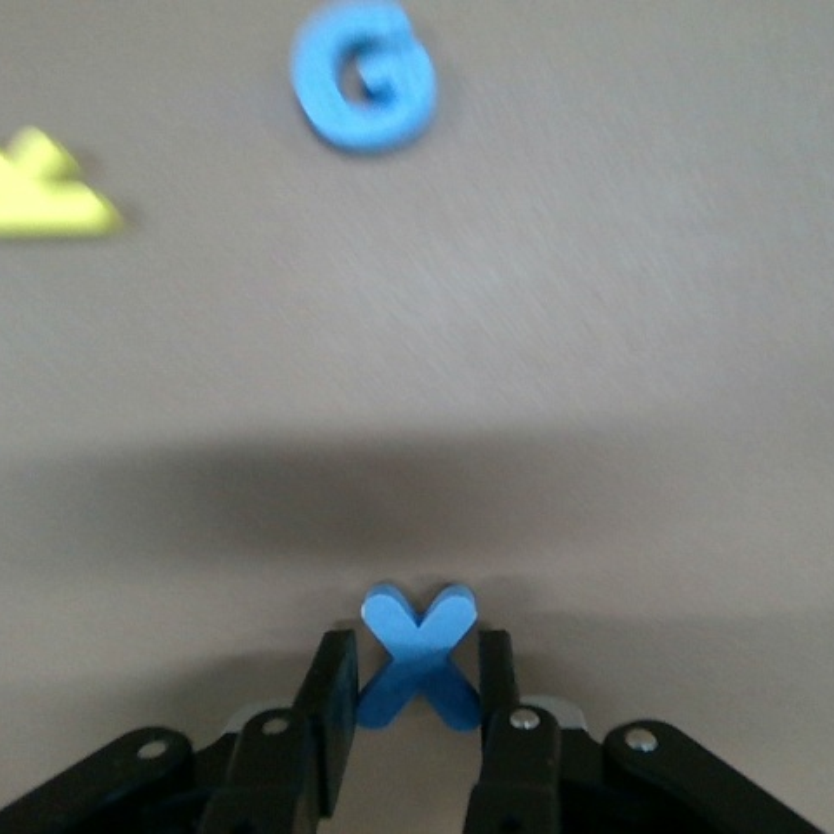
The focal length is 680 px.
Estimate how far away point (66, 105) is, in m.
0.150
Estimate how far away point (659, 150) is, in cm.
15.5
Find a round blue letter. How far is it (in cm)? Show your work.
Position in the image: (370, 33)
Edge pixels: (299, 98), (426, 56)
Apparent span = √((426 - 299)² + (98 - 56)²) = 134 px
Actual span ≈ 2.9 cm
Distance = focal length × actual span / apparent span = 680 × 2.9 / 134 = 14.7 cm
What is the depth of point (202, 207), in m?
0.152
